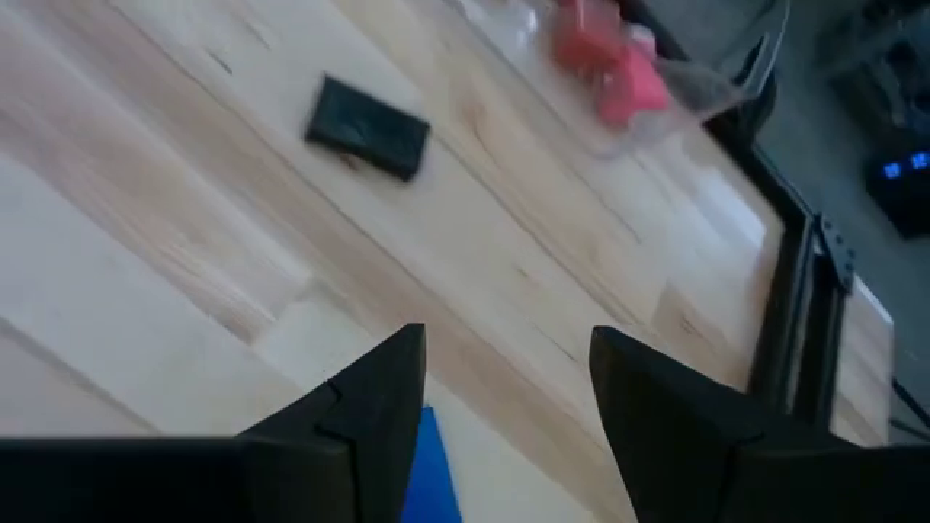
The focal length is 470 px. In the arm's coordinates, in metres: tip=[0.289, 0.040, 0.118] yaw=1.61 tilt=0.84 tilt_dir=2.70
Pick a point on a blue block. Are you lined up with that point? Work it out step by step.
Blue block: pixel (432, 472)
Where the gripper would land if lowered straight down: (360, 393)
Offset right in the picture ≈ 0.031 m
Offset up in the picture ≈ -0.033 m
Picture right, in the arm's axes = (cos(yaw), sin(yaw)) = (cos(1.61), sin(1.61)) = (-0.039, 0.999)
Picture up, in the arm's axes = (-sin(yaw), cos(yaw)) = (-0.999, -0.039)
Move = offset right · picture right + offset up · picture up = 0.031 · (-0.039, 0.999) + (-0.033) · (-0.999, -0.039) = (0.032, 0.032) m
New position = tip + move = (0.289, 0.040) + (0.032, 0.032) = (0.321, 0.072) m
Length of the move = √(0.032² + 0.032²) = 0.045 m
Lined up (within 0.02 m)? 0.045 ≥ 0.02, so no
